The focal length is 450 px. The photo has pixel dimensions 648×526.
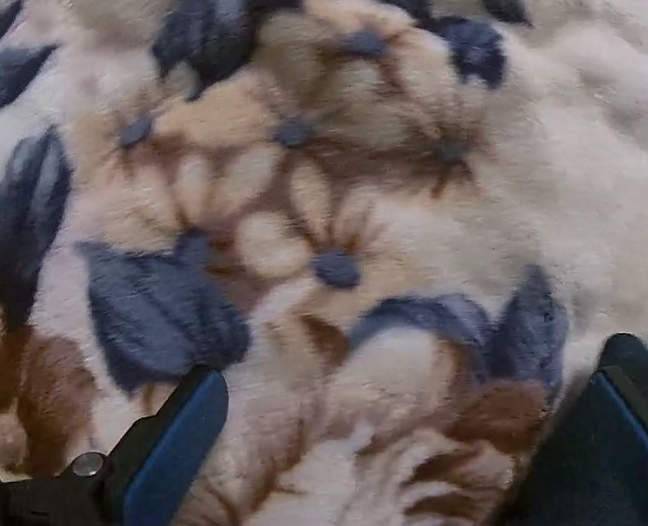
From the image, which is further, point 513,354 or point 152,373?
point 513,354

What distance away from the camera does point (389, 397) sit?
12.9cm

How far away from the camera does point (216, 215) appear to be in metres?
0.12

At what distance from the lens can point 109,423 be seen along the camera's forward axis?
0.11 metres

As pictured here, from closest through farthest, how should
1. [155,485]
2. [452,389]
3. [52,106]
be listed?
[155,485]
[52,106]
[452,389]

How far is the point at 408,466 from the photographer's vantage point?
133 mm

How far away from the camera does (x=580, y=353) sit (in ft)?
0.48

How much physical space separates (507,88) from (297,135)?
0.224 feet

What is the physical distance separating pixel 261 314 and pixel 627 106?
15.4 cm

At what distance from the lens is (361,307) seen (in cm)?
12.7

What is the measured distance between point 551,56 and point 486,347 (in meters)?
0.10

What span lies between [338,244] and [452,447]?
7.7 cm

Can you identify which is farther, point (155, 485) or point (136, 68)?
point (136, 68)

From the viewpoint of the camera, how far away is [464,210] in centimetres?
13.2

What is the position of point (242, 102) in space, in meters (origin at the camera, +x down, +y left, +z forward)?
(-0.043, 0.023, 0.115)

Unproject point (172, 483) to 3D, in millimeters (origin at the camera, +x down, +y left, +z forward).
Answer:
(46, 34, 84)

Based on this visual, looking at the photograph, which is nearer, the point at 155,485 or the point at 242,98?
the point at 155,485

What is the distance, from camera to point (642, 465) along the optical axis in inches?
2.74

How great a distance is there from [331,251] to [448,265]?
3.7 cm

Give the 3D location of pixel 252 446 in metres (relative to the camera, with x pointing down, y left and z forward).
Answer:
(0.052, 0.022, 0.121)

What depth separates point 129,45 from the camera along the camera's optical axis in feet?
0.35

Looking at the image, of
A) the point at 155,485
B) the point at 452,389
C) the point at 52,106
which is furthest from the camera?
the point at 452,389

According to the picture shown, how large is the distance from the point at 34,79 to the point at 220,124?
0.06 m
